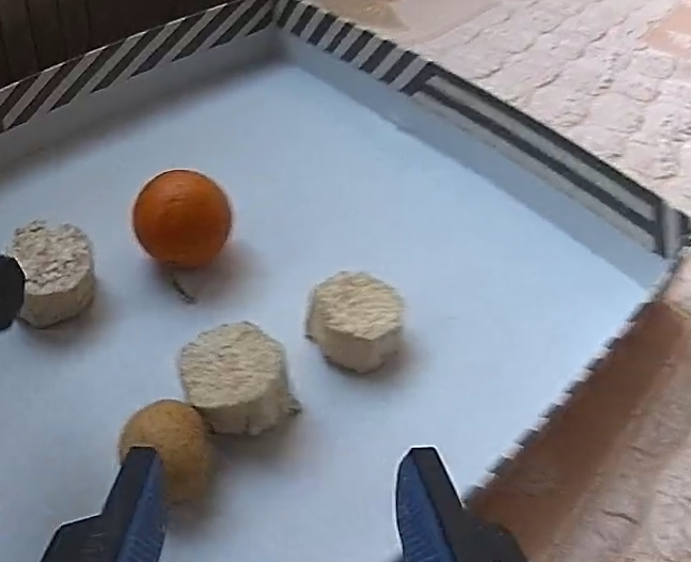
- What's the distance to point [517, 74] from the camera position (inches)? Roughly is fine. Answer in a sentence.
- The camera is 13 inches from point [517, 74].
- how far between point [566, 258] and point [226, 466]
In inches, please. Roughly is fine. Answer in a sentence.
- I'd say 6 inches.
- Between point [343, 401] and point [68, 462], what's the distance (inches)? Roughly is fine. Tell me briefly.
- About 3 inches.
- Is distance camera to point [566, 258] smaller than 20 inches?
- Yes
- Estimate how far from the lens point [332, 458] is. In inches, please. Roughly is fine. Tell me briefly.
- Around 7 inches.
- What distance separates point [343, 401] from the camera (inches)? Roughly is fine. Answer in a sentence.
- It's about 7 inches away.
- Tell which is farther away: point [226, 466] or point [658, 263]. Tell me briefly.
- Point [658, 263].
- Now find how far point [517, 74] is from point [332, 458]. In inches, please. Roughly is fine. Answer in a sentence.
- I'd say 10 inches.
